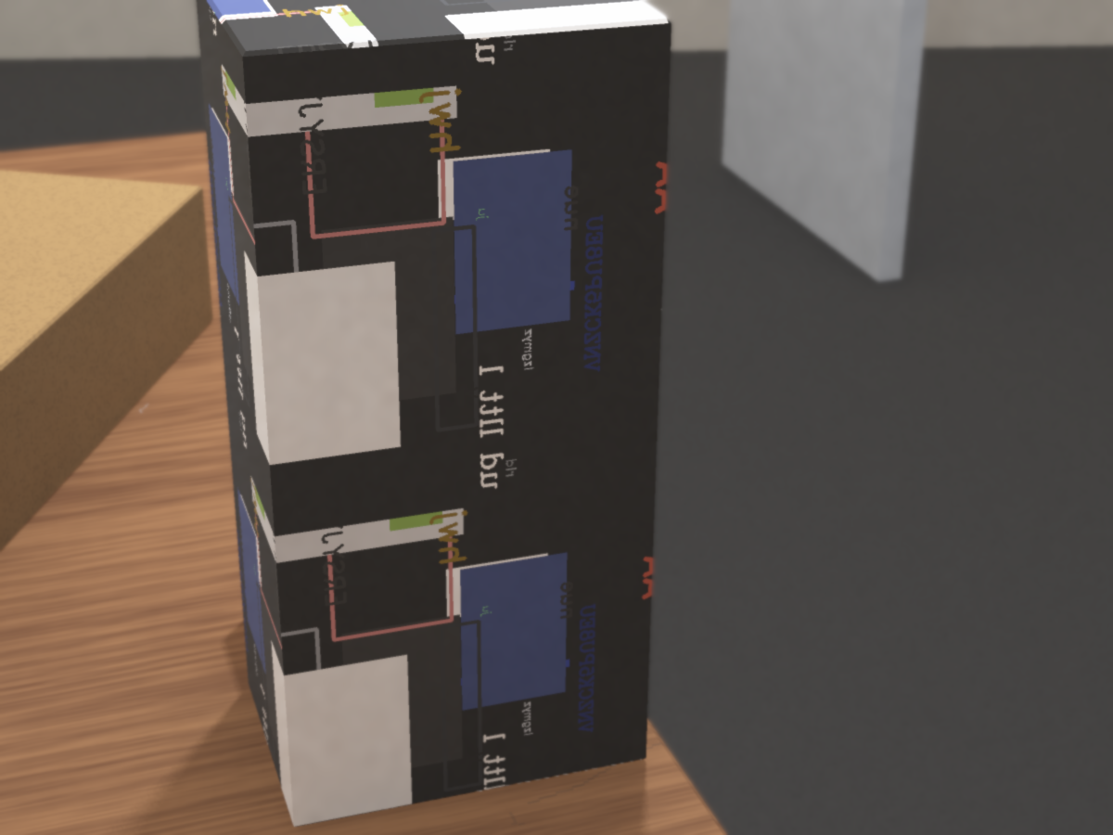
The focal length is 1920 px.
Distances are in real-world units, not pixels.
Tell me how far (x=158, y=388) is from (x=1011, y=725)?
1.12 m

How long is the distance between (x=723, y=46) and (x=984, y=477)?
1.61m

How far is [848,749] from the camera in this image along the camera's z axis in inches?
61.51

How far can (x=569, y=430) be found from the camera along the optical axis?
405 mm

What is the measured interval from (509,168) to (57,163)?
1.649 feet

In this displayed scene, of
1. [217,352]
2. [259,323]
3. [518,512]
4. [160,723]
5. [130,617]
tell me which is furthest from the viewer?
[217,352]

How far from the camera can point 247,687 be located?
476 millimetres

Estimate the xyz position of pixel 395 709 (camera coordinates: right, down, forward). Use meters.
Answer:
(-0.035, 0.064, 0.422)

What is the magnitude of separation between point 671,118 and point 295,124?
9.017 ft

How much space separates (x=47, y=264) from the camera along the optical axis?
23.22 inches

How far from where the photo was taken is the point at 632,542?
422 millimetres

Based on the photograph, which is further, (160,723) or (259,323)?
(160,723)

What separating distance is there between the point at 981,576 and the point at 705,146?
1278mm

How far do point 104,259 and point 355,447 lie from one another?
0.23m

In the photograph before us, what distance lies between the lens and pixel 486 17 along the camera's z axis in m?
0.37

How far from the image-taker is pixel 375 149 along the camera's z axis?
0.36m

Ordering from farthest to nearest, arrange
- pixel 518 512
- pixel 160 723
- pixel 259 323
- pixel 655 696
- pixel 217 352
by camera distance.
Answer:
pixel 655 696 > pixel 217 352 > pixel 160 723 > pixel 518 512 > pixel 259 323

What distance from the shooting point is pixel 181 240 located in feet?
2.10

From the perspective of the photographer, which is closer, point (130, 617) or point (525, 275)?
point (525, 275)

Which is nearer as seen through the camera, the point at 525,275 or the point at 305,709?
the point at 525,275

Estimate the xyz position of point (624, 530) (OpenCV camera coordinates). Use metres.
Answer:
(0.015, 0.025, 0.420)

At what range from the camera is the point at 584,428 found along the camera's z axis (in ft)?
1.33

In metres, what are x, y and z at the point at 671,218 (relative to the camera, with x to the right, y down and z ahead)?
(0.159, -0.276, 2.656)
